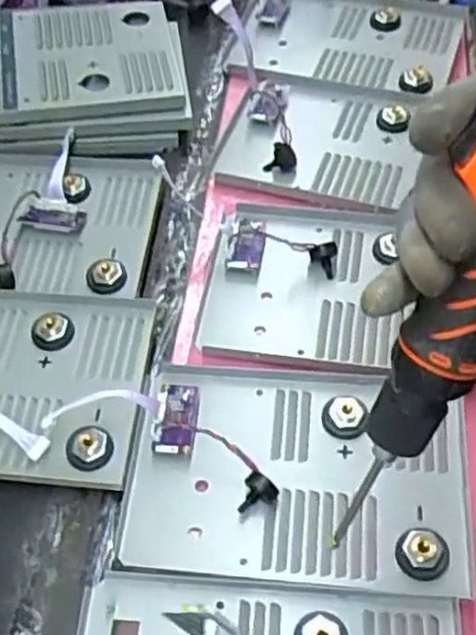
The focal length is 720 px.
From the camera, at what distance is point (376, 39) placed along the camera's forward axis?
2.963ft

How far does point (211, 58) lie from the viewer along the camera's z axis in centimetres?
87.8

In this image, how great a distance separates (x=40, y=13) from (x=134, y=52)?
0.425ft

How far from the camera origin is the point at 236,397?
61.8 cm

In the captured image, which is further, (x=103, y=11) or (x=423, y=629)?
(x=103, y=11)

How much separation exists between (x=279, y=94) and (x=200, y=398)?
0.383 m

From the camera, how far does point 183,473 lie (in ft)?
1.874

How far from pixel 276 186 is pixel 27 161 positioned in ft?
0.848

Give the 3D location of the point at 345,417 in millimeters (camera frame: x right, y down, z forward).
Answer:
(88, 82, 588)

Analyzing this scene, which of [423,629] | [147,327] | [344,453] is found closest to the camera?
[423,629]

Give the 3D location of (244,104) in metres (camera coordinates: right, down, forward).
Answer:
(0.006, -0.231, 0.805)

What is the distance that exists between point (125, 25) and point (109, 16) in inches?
0.88

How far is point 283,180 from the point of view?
0.778m

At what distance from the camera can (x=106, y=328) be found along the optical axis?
25.52 inches

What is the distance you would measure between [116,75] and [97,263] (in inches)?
8.42

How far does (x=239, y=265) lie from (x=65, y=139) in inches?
9.11

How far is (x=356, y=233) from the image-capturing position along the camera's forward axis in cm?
72.8

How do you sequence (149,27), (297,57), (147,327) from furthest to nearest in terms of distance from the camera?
1. (297,57)
2. (149,27)
3. (147,327)

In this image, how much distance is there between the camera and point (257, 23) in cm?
89.8

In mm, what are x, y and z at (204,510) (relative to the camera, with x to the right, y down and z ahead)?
(-26, 153, 559)

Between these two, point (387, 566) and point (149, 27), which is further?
point (149, 27)

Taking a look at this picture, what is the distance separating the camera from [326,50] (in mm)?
901

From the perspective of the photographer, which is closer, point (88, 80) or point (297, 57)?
point (88, 80)
